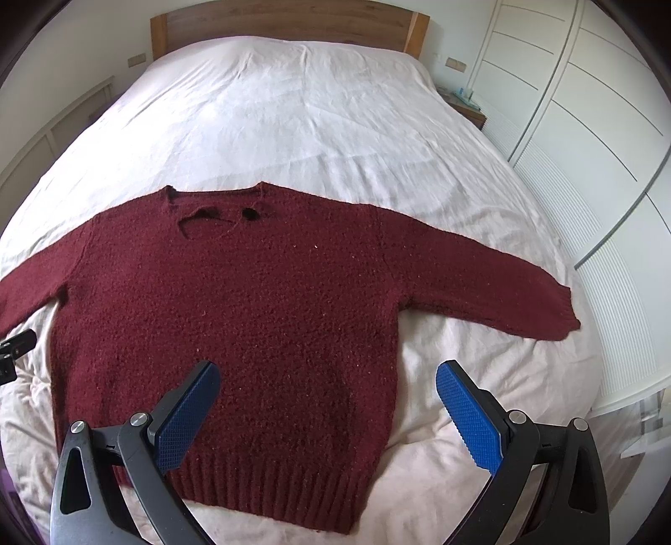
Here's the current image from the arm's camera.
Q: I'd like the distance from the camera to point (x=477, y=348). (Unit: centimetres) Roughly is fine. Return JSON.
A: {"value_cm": 30}
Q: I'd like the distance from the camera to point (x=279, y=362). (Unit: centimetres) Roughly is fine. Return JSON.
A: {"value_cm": 27}
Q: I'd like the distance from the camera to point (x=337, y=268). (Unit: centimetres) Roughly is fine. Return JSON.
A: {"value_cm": 33}
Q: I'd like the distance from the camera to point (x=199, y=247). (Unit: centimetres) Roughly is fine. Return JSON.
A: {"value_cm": 32}
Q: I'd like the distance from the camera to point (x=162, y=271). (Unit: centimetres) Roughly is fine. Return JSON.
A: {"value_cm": 29}
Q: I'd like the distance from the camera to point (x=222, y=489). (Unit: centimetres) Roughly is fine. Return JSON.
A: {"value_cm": 19}
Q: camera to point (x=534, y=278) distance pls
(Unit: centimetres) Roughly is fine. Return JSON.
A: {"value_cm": 37}
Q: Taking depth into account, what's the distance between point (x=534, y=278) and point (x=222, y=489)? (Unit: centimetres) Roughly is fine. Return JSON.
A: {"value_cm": 57}
